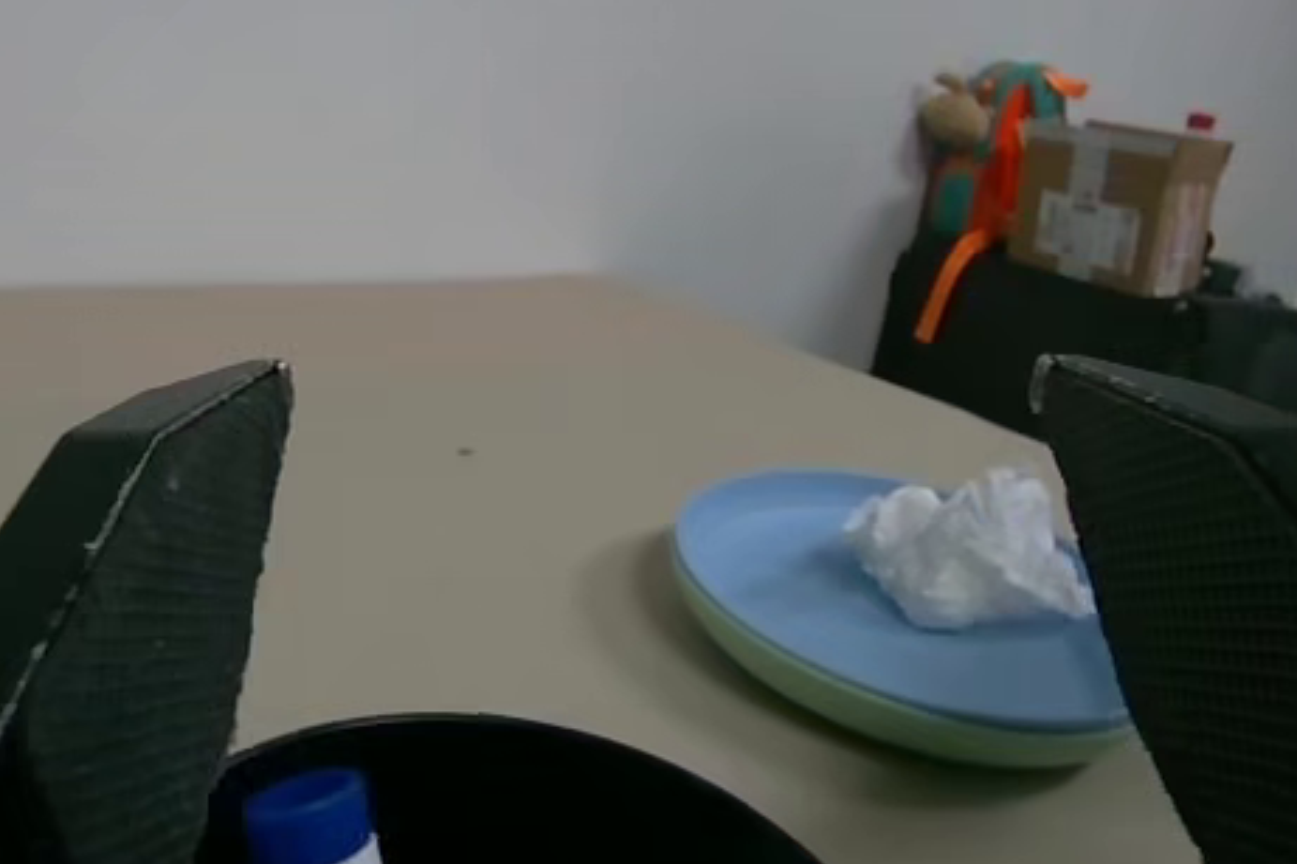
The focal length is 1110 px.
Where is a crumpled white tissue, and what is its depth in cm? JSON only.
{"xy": [963, 547], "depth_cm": 40.1}
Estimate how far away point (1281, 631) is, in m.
0.07
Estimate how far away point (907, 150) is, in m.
1.21
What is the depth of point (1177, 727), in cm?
7.9
